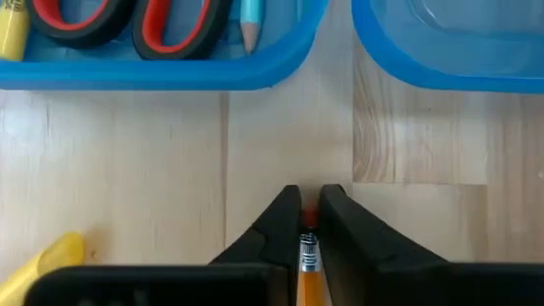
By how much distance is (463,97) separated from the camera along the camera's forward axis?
0.280 feet

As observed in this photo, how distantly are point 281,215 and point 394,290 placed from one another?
35mm

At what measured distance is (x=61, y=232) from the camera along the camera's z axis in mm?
94

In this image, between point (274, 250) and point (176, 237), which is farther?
point (176, 237)

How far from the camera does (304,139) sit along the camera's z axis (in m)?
0.087

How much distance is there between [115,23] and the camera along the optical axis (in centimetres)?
8.7

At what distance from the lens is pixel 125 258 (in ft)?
0.306

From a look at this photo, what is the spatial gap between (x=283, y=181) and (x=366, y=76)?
0.037 metres

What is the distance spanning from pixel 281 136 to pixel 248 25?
0.102 ft

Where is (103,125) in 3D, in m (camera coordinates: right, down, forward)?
(-0.047, -0.008, 0.090)

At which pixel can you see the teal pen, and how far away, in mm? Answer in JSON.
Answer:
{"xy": [252, 6], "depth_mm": 84}

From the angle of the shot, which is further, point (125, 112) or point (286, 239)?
point (125, 112)

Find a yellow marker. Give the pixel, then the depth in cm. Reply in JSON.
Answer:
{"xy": [10, 16], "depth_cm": 8.6}

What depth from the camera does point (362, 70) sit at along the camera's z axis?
0.086m

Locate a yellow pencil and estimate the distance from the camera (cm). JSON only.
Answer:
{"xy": [307, 272], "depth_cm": 8.8}

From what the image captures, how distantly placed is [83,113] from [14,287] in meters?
0.051

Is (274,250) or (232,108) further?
(232,108)

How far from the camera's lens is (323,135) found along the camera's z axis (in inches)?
3.40

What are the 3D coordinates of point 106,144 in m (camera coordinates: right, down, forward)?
(-0.046, -0.003, 0.090)

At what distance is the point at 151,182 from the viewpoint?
0.297 feet
